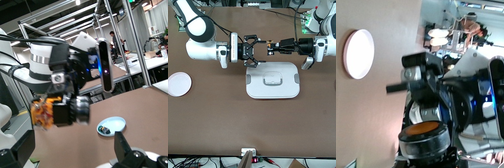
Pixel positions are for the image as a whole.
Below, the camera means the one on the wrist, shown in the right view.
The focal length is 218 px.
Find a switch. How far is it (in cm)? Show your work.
Pixel: (424, 146)
Opposite edges: (400, 148), (449, 134)
Apparent size = √((449 − 400)² + (148 − 134)²) = 51 px
Real size ≈ 3.7 cm
Depth = focal length × real size ÷ apparent size = 218 × 3.7 ÷ 51 = 15.8 cm
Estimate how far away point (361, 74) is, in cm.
86.7
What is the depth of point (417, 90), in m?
0.24
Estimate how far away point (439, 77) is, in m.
0.28
